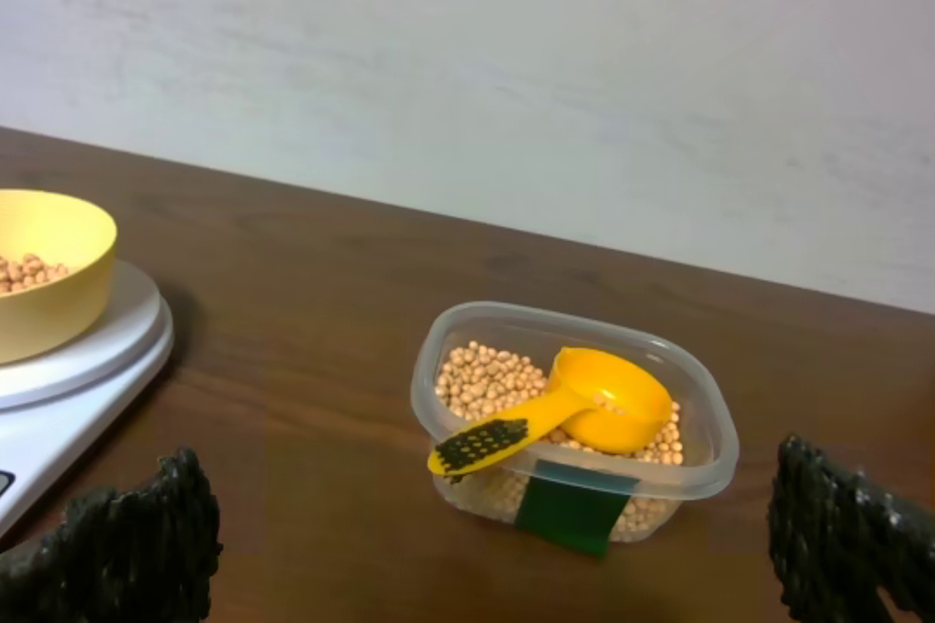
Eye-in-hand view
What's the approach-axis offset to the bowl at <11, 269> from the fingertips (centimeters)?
Along where the gripper points, the separation between its tips and the bowl at <11, 269> is 21.8 centimeters.
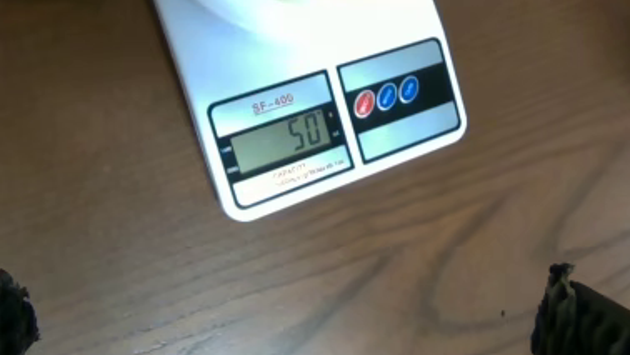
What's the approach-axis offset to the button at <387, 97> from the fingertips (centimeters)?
Along where the gripper points, the separation between its tips and the button at <387, 97> is 20.4 centimeters.
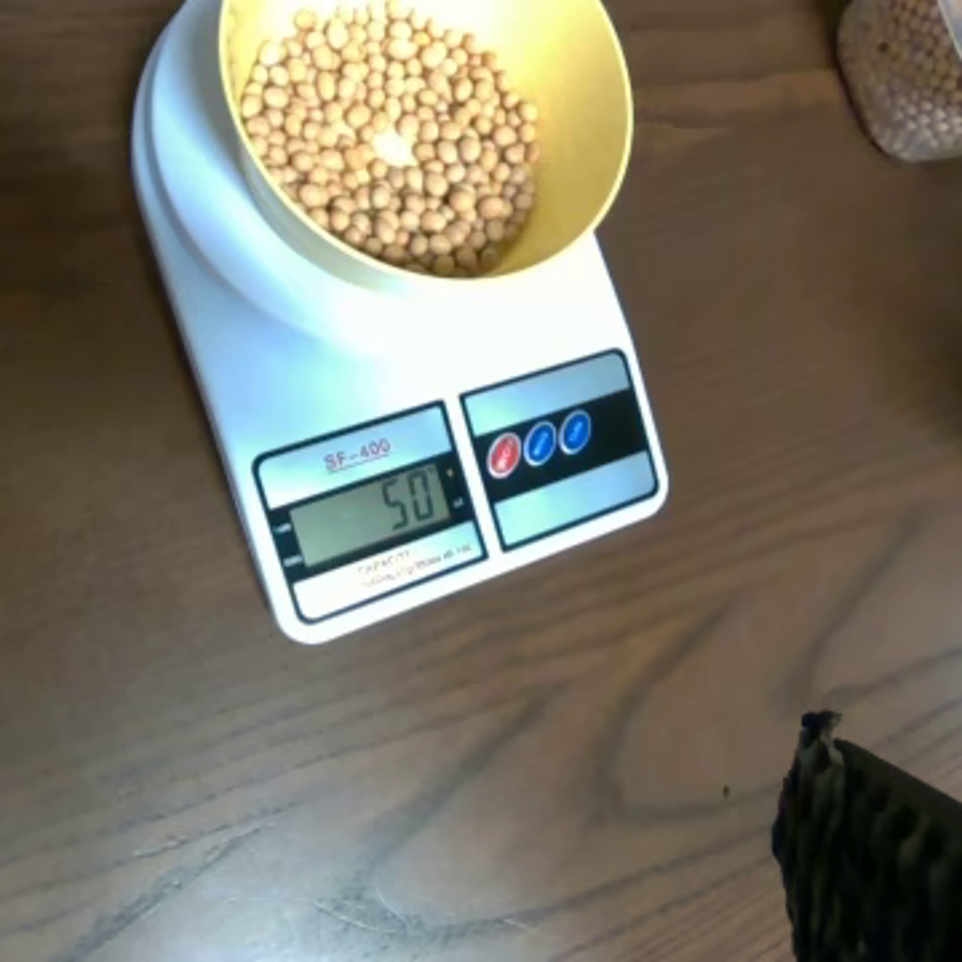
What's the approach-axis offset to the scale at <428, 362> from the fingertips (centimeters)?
Along where the gripper points, the separation between its tips and the scale at <428, 362> is 20.3 centimeters.
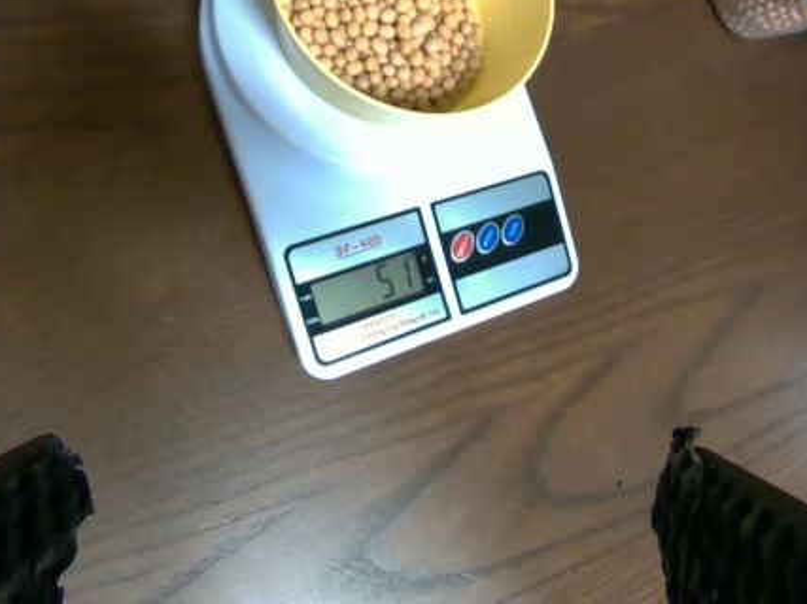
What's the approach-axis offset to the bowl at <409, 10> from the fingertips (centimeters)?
Along where the gripper points, the separation between its tips and the bowl at <409, 10> is 21.8 centimeters.
